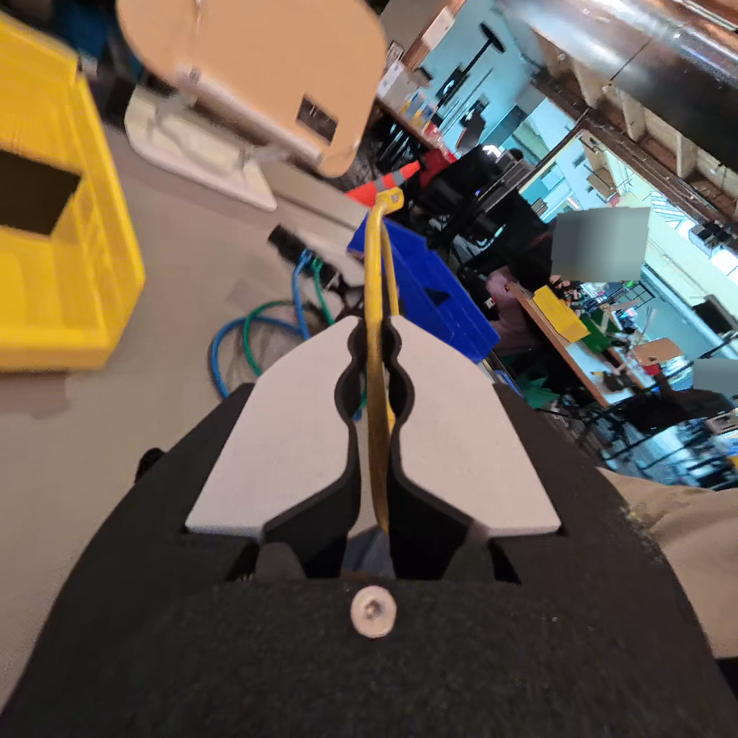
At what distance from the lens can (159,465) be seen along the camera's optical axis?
76 millimetres

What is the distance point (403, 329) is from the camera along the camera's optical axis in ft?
0.375

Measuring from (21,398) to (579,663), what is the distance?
31.9 centimetres

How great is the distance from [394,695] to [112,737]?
30 millimetres

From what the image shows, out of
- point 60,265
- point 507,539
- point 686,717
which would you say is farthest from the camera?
point 60,265

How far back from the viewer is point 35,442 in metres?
0.239

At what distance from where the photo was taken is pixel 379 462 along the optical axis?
0.123 meters

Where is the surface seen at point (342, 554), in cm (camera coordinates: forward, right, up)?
(33.5, -2.2, -15.9)

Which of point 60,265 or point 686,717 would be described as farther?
point 60,265

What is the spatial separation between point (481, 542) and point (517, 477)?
15 millimetres

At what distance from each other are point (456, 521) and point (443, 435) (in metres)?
0.019

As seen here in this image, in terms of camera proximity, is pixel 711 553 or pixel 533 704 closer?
pixel 533 704

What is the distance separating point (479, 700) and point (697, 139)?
5161mm

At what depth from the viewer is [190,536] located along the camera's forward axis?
6.4 cm

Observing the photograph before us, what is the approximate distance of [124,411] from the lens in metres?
0.284

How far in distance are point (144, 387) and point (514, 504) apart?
1.028 feet

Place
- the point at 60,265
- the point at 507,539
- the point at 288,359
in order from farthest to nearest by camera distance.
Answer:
the point at 60,265
the point at 288,359
the point at 507,539

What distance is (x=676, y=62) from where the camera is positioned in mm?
3328

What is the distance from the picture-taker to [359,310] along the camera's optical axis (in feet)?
1.472

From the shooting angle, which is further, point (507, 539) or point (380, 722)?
point (507, 539)

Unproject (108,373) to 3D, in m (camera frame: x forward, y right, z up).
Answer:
(0.293, -0.198, -0.002)

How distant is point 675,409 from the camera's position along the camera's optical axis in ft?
10.488

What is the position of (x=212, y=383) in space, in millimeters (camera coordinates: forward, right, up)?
(350, -142, -12)
